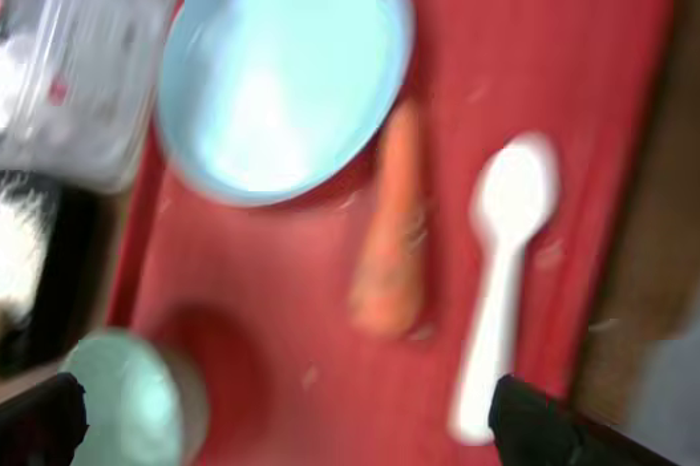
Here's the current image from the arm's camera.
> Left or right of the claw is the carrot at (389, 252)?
Right.
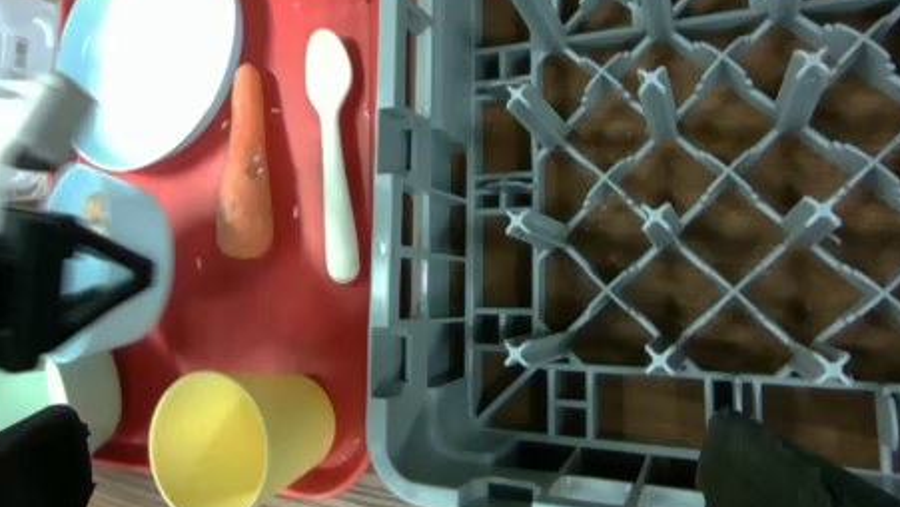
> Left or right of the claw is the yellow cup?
Left.
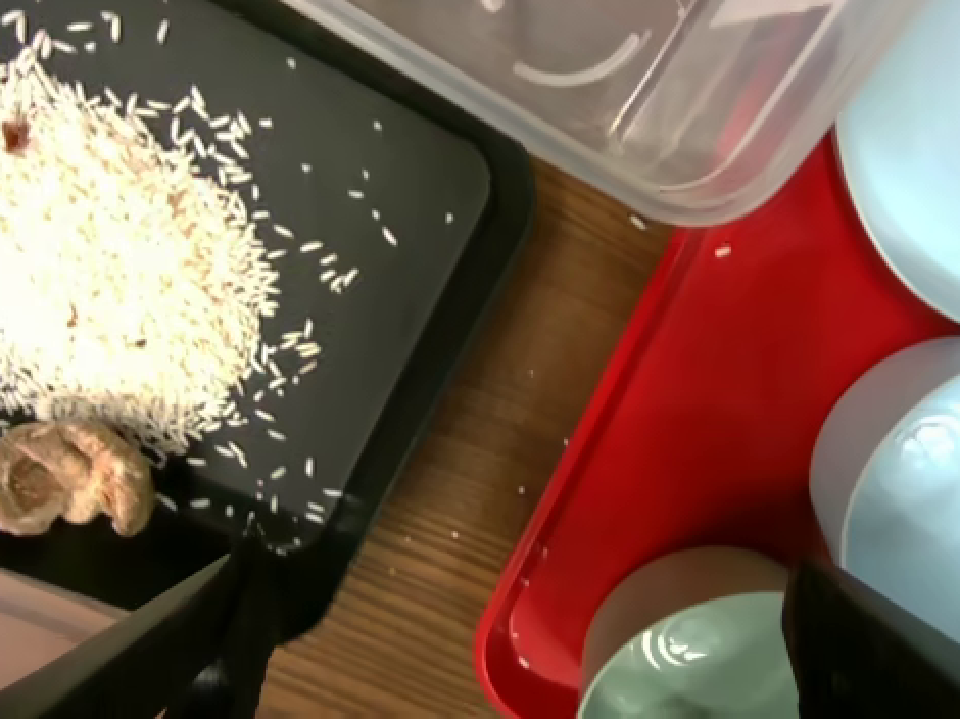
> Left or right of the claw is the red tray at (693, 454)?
Right.
